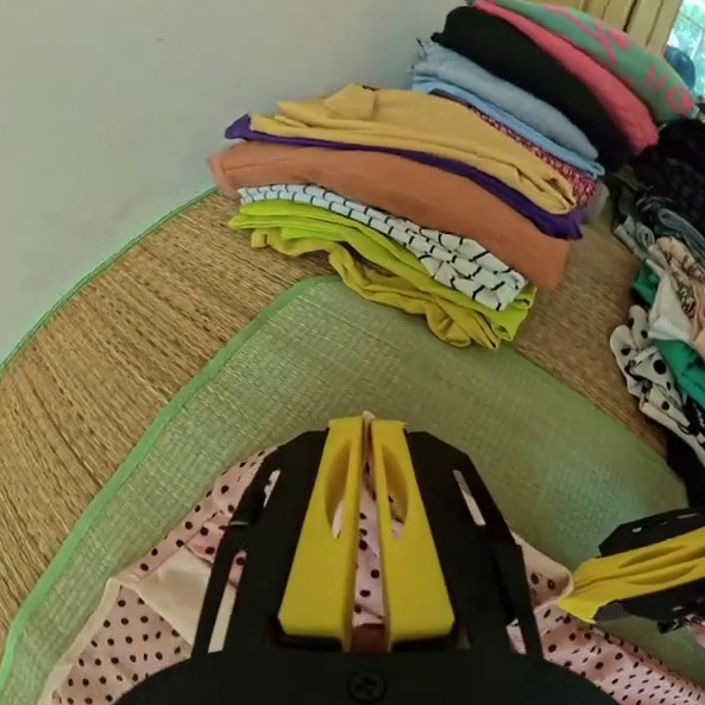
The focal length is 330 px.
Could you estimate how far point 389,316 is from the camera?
13.41 inches

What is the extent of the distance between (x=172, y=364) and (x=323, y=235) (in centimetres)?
19.6

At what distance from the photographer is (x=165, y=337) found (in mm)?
322

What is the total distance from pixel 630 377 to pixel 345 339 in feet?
1.11

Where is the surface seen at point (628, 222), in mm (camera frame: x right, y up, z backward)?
(524, 292, -513)

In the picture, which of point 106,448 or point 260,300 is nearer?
point 106,448

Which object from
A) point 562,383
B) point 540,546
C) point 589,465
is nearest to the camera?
point 540,546

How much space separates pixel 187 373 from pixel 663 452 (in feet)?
1.74

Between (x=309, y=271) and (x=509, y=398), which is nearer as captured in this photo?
(x=509, y=398)

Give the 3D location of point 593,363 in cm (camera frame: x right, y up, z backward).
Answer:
(28.4, 0.2, -33.9)

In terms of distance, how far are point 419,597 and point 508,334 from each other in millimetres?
272

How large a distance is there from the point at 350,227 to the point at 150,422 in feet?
0.86

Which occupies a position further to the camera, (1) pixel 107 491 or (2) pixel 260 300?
(2) pixel 260 300

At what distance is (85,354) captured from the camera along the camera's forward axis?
30.3 cm

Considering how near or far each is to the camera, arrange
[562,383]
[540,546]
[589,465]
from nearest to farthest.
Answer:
[540,546]
[589,465]
[562,383]

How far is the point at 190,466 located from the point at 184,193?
397mm

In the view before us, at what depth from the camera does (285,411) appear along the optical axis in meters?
0.28

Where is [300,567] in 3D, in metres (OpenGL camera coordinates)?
(-0.012, -0.047, -0.064)

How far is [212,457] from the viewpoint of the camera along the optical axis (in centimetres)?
25.2

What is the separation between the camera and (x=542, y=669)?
0.111 feet

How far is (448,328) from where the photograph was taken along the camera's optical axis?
31.6 centimetres

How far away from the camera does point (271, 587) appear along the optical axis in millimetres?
59

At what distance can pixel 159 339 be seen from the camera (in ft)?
1.05
